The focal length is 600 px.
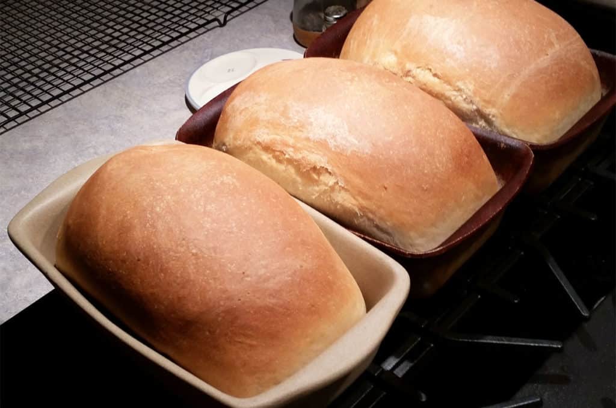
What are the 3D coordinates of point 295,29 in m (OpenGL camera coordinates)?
(-0.03, 0.36, -1.22)

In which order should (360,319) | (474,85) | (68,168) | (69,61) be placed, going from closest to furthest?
(360,319), (474,85), (68,168), (69,61)

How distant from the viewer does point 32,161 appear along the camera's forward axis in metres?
0.96

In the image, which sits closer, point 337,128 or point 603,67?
point 337,128

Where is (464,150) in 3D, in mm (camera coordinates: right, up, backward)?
(167, 57, -635)

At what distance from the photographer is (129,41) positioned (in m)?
1.27

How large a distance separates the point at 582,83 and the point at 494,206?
0.27 m

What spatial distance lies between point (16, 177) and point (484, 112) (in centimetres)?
71

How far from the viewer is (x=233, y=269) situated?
487 millimetres

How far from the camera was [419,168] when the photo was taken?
1.98 feet

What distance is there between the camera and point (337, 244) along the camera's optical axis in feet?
1.88

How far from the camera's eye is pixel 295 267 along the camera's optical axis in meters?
0.50

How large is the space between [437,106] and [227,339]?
0.35 m

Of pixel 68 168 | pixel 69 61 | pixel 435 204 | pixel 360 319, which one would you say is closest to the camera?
pixel 360 319

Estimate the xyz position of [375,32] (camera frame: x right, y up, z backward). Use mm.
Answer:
(92, 237, -821)

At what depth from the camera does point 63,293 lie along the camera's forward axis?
0.53 metres

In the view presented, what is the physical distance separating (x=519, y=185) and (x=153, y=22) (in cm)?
99

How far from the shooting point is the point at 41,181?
3.04 feet

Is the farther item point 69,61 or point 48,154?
point 69,61

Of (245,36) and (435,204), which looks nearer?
(435,204)

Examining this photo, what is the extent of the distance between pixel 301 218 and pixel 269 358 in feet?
0.45

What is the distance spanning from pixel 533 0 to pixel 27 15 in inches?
42.6

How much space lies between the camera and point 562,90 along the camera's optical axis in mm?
730
